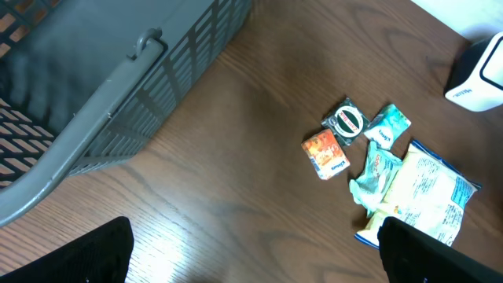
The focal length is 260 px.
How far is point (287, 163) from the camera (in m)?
0.450
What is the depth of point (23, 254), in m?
0.373
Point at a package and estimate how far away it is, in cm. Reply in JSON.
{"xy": [430, 192], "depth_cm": 42.0}
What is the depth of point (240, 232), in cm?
42.4
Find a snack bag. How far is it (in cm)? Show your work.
Location: (369, 187)
Edge pixels: (357, 203), (387, 151)
Span in the image = √((387 − 357)² + (203 − 151)²) = 60 px
Real span ≈ 10.9 cm
Distance = focal length × real span / span in the image = 260 × 10.9 / 60 = 47.2 cm
